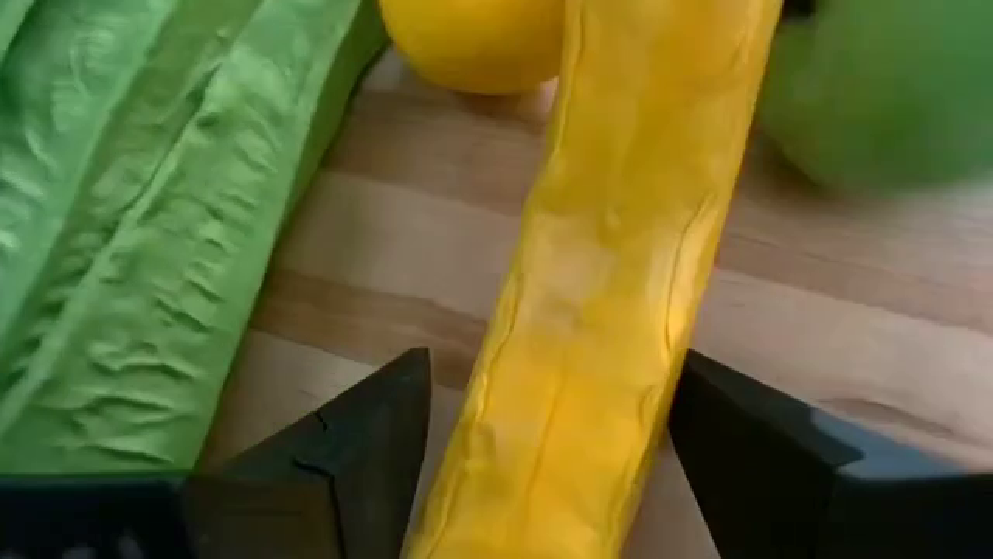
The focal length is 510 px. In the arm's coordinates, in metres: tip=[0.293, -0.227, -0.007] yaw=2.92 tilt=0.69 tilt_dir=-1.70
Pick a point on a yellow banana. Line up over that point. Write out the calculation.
Yellow banana: at (622, 266)
Going straight down, the gripper lands at: (555, 365)
Gap right in the picture ≈ 0.011 m
Gap up in the picture ≈ 0.011 m
Picture right, in the arm's axes = (cos(yaw), sin(yaw)) = (cos(2.92), sin(2.92)) = (-0.976, 0.220)
Picture up, in the arm's axes = (-sin(yaw), cos(yaw)) = (-0.220, -0.976)
Move = gap right × picture right + gap up × picture up = 0.011 × (-0.976, 0.220) + 0.011 × (-0.220, -0.976) = (-0.013, -0.008) m
Target = tip + move = (0.293, -0.227) + (-0.013, -0.008) = (0.280, -0.235) m
Length of the move = √((-0.013)² + (-0.008)²) = 0.015 m
Lined up before the move (within 0.02 m)? 0.015 < 0.02, so yes
